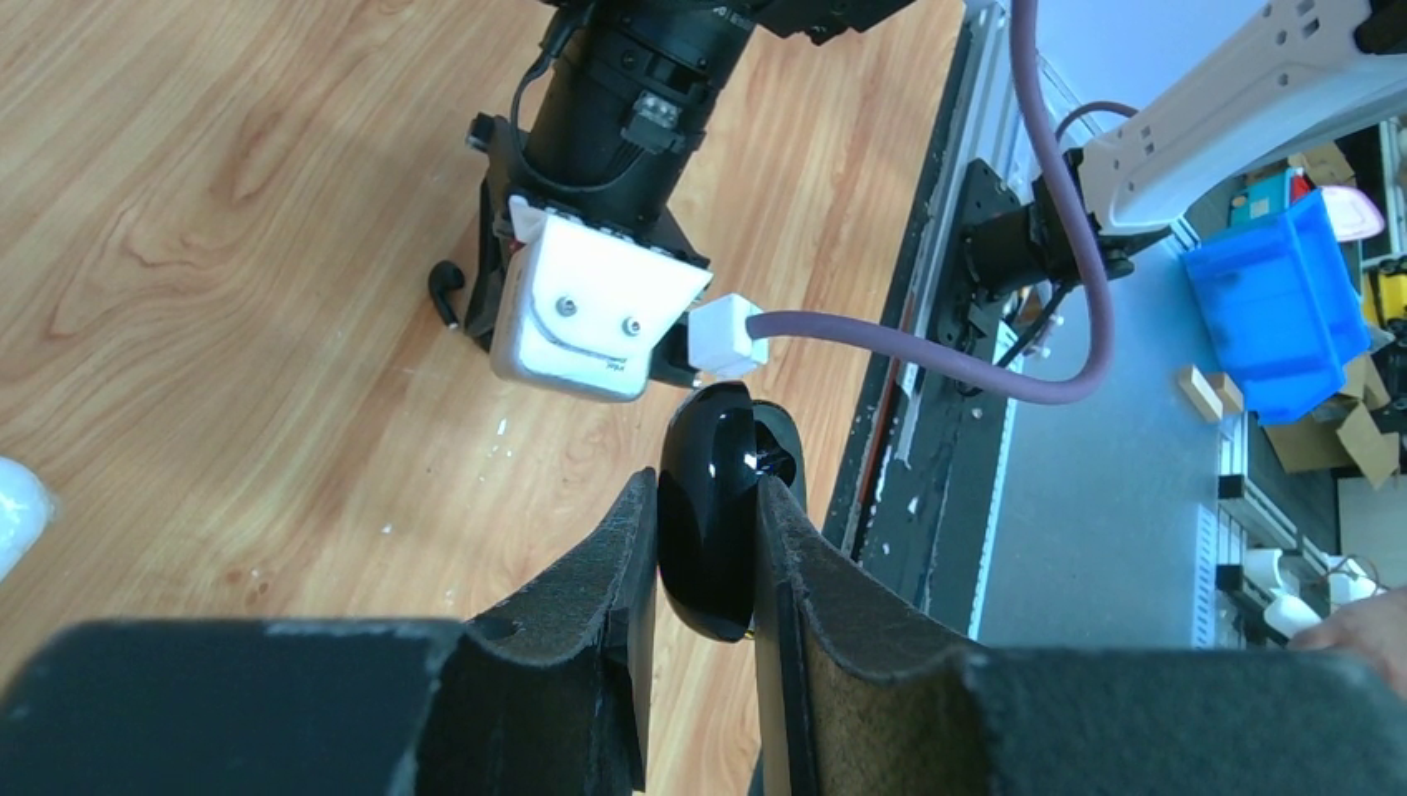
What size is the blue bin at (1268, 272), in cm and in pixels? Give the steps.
Actual size ≈ 22.0 cm
Edge pixels: (1249, 221), (1317, 403)
Size in the image = √((1317 − 1249)² + (403 − 221)²) = 194 px
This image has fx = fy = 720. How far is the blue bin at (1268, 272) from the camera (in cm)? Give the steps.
Distance from the camera = focal length × actual size / size in the image = 720 × 22.0 / 194 = 81.6 cm
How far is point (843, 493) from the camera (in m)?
0.482
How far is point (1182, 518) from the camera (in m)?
0.750
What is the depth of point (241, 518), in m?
0.285
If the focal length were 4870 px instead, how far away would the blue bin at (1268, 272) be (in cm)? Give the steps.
Distance from the camera = focal length × actual size / size in the image = 4870 × 22.0 / 194 = 552.3 cm
